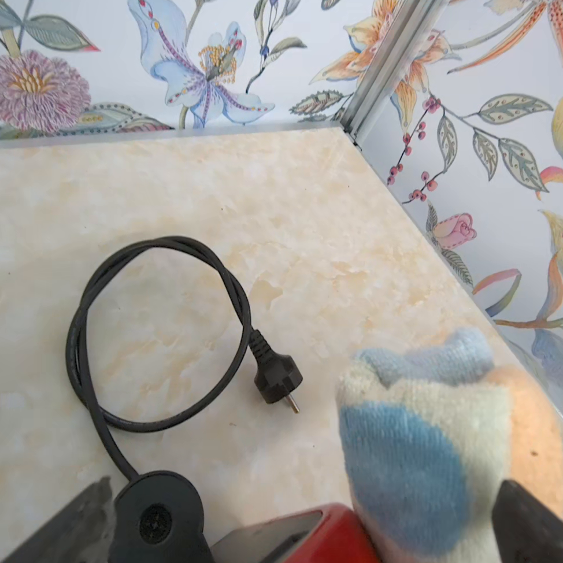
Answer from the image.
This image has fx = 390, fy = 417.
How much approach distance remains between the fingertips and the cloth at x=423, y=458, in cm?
About 0.8 cm.
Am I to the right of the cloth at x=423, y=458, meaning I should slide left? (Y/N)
N
